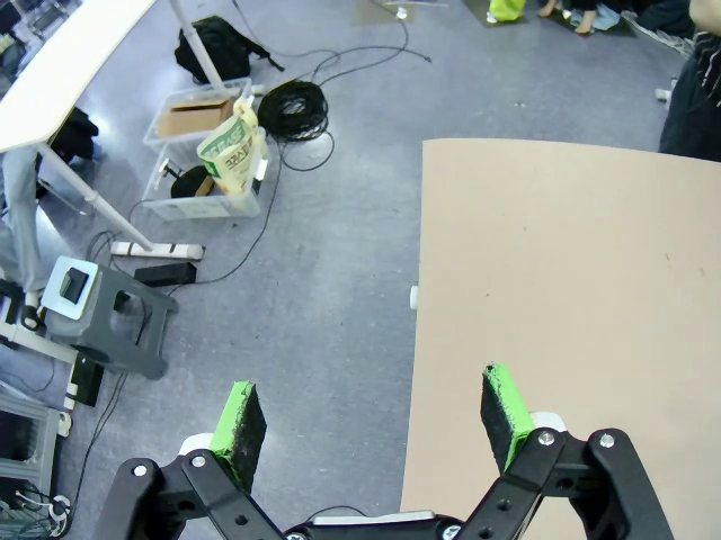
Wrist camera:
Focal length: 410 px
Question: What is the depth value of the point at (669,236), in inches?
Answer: 16.4

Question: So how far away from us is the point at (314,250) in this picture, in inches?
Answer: 60.8

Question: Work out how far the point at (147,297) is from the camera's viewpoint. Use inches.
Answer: 57.0

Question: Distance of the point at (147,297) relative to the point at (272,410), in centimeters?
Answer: 66.0

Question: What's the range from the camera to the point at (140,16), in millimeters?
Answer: 951

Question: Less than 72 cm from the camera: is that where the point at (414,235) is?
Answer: No

